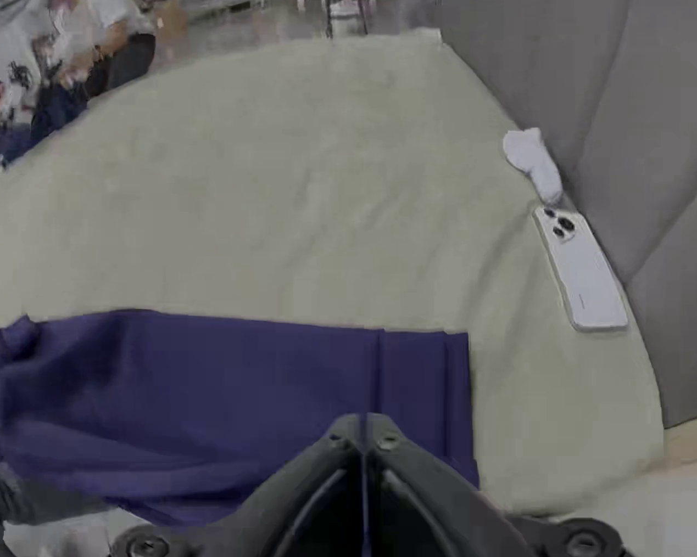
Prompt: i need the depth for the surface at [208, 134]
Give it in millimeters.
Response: Approximately 483 mm

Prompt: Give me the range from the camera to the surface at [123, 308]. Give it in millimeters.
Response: Approximately 296 mm

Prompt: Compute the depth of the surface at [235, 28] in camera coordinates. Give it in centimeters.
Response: Approximately 370 cm

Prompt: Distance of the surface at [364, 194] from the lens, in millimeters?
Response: Approximately 355 mm

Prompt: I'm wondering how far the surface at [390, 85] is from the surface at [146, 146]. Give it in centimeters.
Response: Approximately 49 cm

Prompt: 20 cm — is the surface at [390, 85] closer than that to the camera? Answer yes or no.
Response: No

